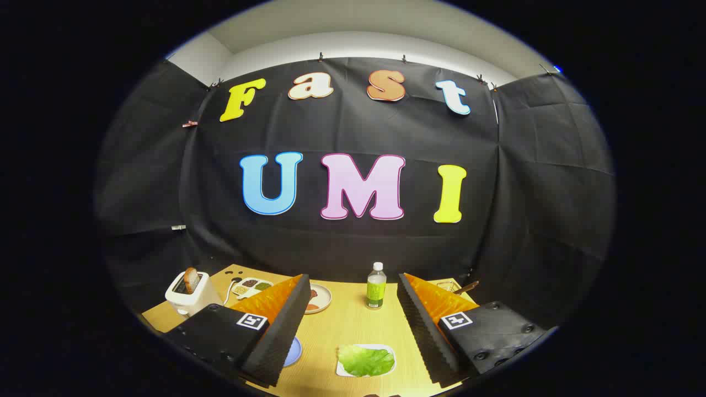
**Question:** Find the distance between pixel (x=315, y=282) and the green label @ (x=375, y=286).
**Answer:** Around 361 millimeters.

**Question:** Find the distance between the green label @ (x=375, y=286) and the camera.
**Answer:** Maybe 528 millimeters.

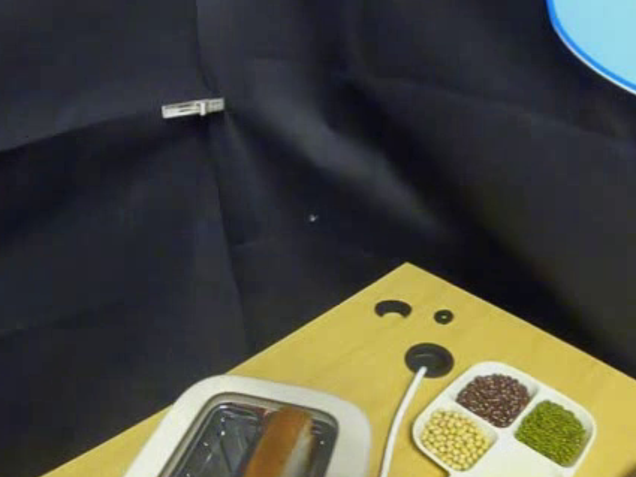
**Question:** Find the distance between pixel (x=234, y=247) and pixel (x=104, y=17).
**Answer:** Around 565 millimeters.

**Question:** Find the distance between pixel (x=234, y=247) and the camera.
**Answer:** Maybe 964 millimeters.

